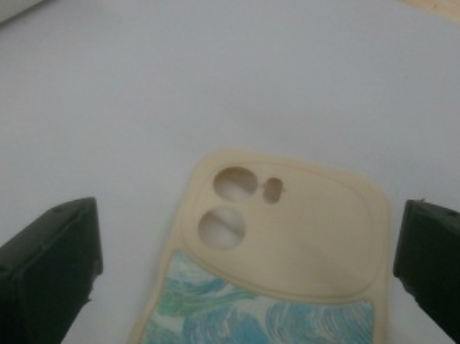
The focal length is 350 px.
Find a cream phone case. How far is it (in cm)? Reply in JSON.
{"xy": [265, 311], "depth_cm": 11.4}
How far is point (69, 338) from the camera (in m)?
0.12
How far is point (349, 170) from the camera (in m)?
0.16
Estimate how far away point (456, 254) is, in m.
0.07
